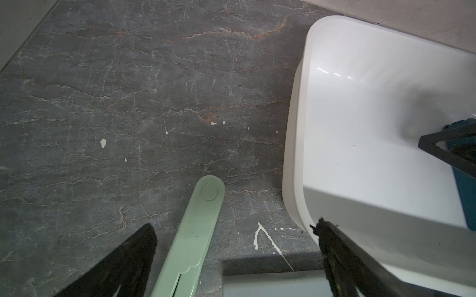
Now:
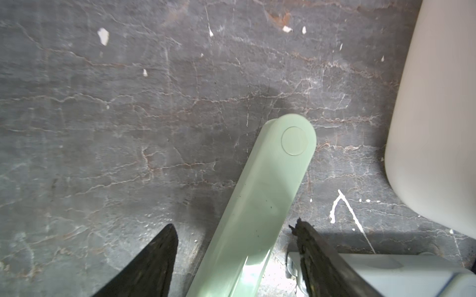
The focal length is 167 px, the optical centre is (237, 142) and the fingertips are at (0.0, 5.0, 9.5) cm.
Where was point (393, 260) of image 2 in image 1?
[302, 273]
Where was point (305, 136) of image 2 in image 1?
[216, 188]
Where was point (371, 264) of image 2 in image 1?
[280, 277]
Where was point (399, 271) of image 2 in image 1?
[300, 279]
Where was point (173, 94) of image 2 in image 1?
[142, 171]
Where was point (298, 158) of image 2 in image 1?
[212, 202]
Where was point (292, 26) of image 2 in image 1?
[216, 121]
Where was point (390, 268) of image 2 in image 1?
[293, 278]
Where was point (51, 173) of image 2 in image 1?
[59, 231]
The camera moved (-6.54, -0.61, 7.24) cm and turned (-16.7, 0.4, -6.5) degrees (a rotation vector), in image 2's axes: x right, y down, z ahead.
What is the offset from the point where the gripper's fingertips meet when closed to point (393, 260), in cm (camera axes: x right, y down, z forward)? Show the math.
In image 1: (302, 273)
Lens distortion: small
Without the rotation = (302, 273) rotated by (16.7, -0.4, 6.5) degrees = (280, 212)
Shift in x = 280 - 393 = -113 px
Pixels from centre = 280 - 237 = 43 px
Depth = (focal length × move right - pixels from centre × move ahead) / shift = (167 × (-6.54) - 43 × 7.24) / (-113) = (-1092.18 - 311.32) / (-113) = -1403.5 / (-113) = 12.4 cm
Right of the camera ≈ 11.6 cm
Down from the camera ≈ 8.3 cm
From the fingertips = (right, down, depth) - fingertips = (11.6, 8.3, 12.4) - (0.0, 5.0, 9.5) = (11.6, 3.3, 2.9) cm
Between the fingers? no
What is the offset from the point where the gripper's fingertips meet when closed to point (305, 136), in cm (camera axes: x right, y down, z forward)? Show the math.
In image 1: (216, 188)
Lens distortion: small
Without the rotation = (216, 188) rotated by (16.7, -0.4, 6.5) degrees = (213, 136)
Shift in x = 213 - 305 = -92 px
Pixels from centre = 213 - 237 = -24 px
Depth = (focal length × move right - pixels from centre × move ahead) / shift = (167 × (-6.54) - (-24) × 7.24) / (-92) = (-1092.18 - (-173.76)) / (-92) = -918.42 / (-92) = 10.0 cm
Right of the camera = (x - centre x) × depth / focal length = (305 - 237) × 10.0 / 167 = 4.1 cm
Down from the camera = (y - centre y) × depth / focal length = (136 - 142) × 10.0 / 167 = -0.4 cm
From the fingertips = (right, down, depth) - fingertips = (4.1, -0.4, 10.0) - (0.0, 5.0, 9.5) = (4.1, -5.4, 0.5) cm
Between the fingers? no
